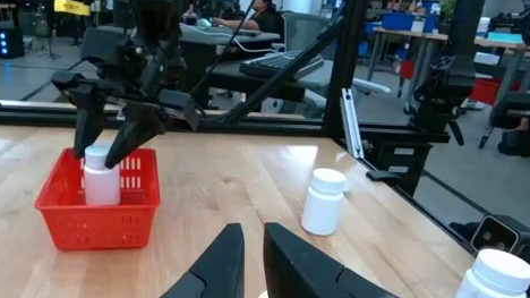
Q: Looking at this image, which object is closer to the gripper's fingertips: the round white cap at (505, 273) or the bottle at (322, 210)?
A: round white cap
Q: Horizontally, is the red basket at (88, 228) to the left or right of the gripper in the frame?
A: left
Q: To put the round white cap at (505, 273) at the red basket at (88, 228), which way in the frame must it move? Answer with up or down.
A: up
